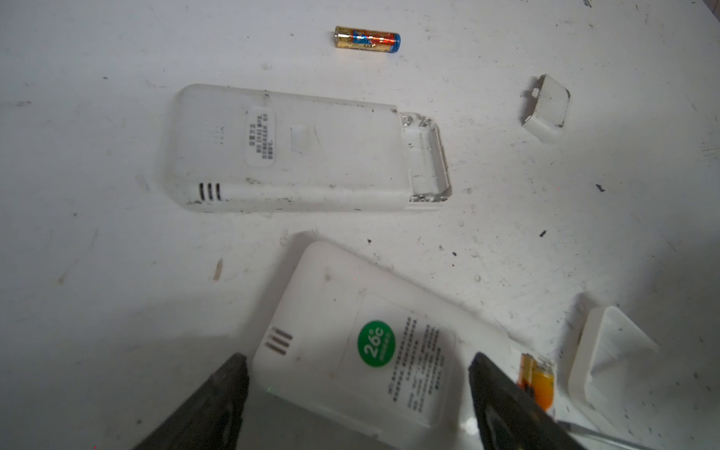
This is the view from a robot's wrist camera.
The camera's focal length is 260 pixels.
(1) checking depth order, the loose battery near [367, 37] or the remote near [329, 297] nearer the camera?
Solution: the remote
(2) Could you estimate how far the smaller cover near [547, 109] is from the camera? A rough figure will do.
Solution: about 0.18 meters
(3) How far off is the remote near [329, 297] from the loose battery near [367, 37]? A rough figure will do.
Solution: about 0.15 meters
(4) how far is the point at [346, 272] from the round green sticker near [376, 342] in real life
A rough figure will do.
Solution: about 0.03 meters
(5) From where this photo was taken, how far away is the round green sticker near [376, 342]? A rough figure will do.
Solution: about 0.10 meters
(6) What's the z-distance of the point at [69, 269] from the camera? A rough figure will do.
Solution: about 0.09 meters
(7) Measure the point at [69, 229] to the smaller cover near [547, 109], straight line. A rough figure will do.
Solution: about 0.27 meters
